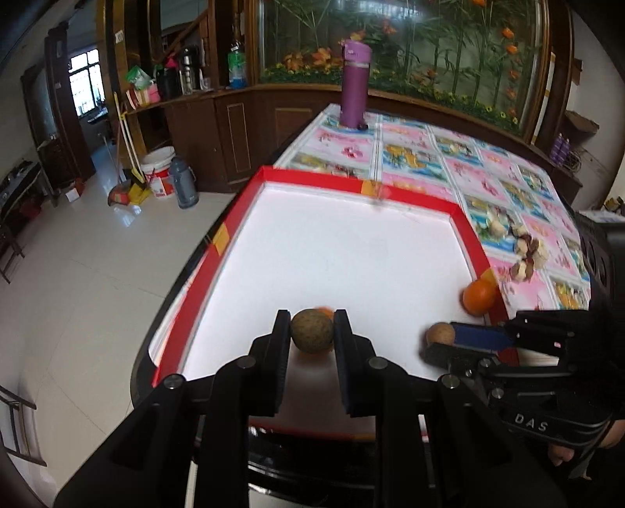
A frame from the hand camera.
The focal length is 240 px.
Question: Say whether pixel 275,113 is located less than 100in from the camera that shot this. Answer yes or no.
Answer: Yes.

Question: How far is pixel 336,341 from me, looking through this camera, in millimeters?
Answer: About 101mm.

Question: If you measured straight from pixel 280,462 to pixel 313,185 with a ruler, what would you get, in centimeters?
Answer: About 28.1cm.

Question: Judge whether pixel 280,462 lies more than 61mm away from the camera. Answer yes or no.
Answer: Yes.

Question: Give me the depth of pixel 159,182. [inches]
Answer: About 57.5in.

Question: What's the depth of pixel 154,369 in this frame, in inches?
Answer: About 5.6in.

